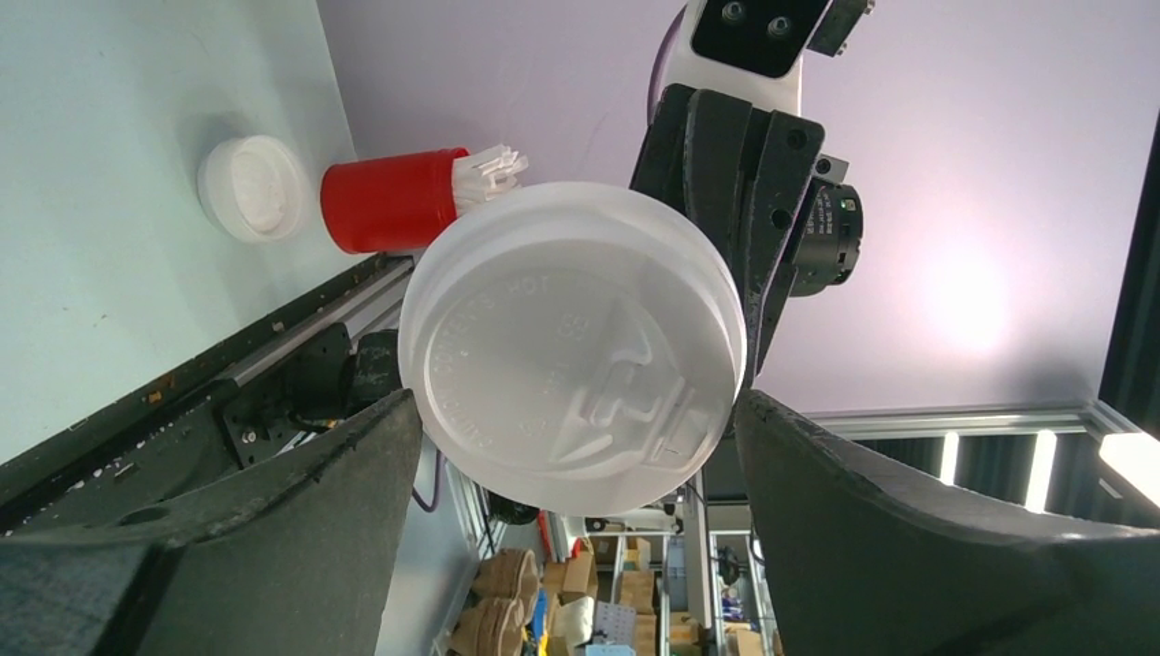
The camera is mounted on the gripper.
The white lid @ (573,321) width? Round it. My estimate is 8 centimetres.
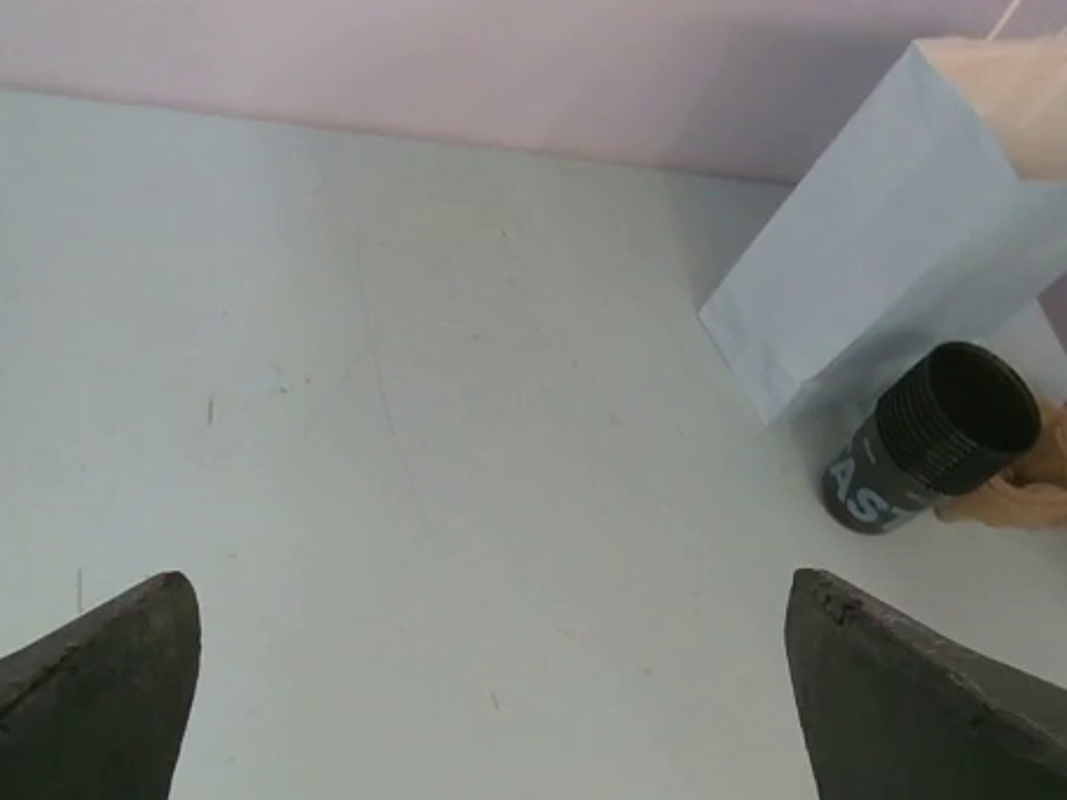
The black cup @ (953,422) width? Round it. My estimate is 8 centimetres.
